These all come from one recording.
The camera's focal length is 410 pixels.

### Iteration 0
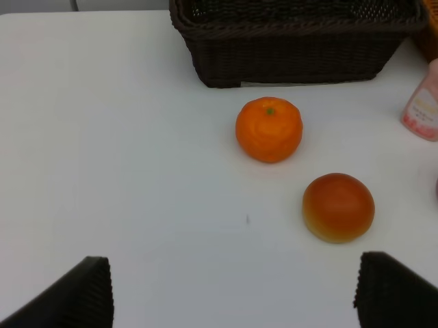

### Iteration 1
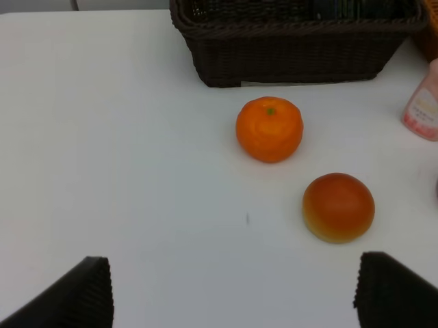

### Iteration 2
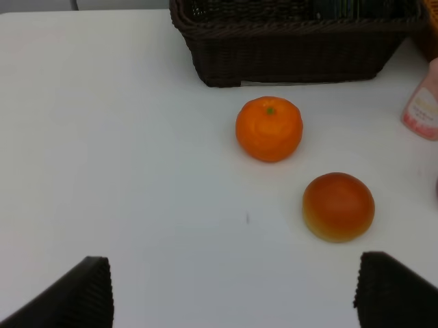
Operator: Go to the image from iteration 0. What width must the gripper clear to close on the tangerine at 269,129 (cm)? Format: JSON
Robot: {"answer_cm": 6.8}
